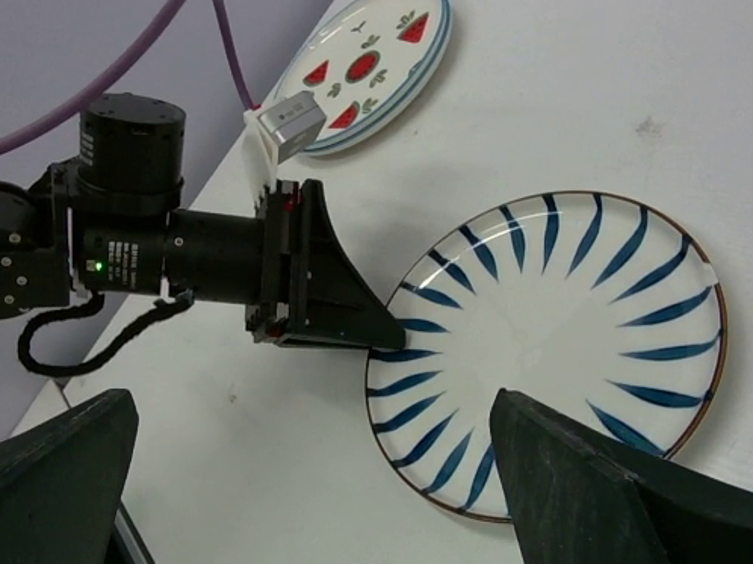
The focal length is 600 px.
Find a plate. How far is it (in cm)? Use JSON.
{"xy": [575, 300], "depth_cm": 33.5}
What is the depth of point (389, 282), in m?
0.44
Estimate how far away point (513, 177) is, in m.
0.41
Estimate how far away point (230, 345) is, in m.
0.53
